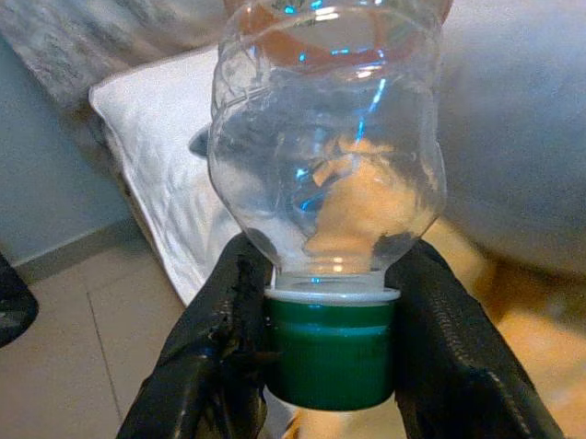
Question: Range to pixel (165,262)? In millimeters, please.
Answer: 435 millimeters

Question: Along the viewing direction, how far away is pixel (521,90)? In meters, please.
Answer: 0.188 meters

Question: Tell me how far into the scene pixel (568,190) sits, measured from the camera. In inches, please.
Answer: 6.7 inches

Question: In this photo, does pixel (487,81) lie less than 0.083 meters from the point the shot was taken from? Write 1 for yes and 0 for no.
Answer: 0

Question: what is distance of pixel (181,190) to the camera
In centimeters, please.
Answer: 48.5 centimeters

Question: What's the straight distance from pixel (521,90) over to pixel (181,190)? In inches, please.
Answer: 15.6 inches

